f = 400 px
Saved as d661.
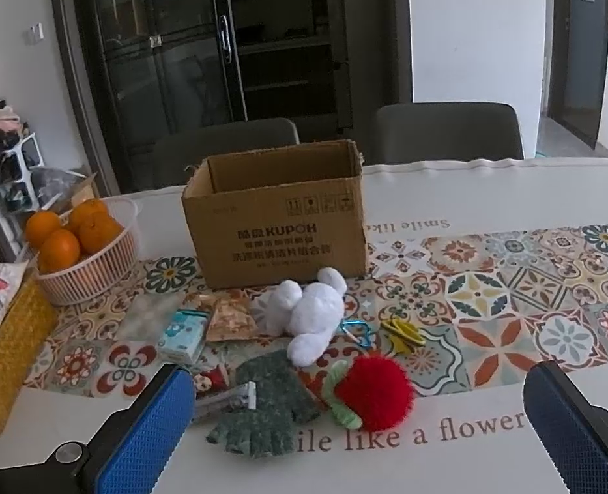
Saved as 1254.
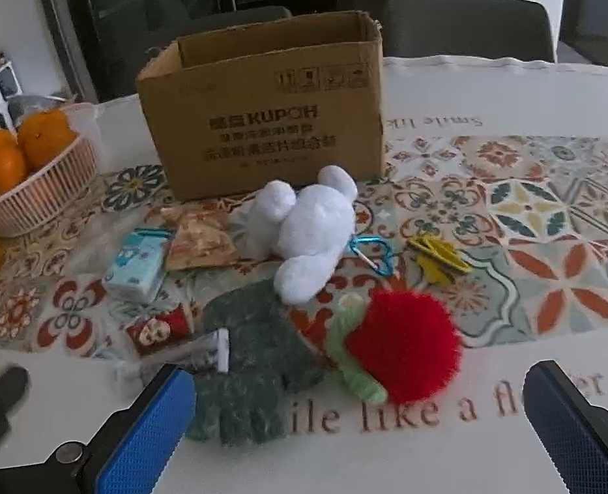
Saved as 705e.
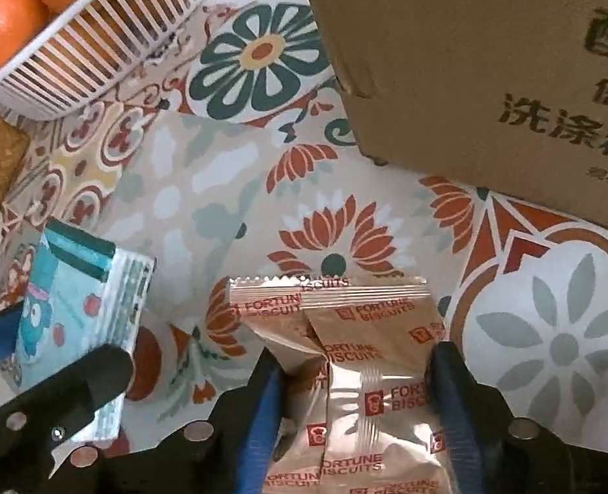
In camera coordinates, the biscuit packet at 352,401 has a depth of 10.0 cm.
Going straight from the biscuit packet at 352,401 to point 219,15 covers 25.4 cm.
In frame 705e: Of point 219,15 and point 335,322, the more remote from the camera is point 219,15.
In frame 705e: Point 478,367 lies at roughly 12.7 cm from the camera.
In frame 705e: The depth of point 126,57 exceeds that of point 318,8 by 14.6 cm.
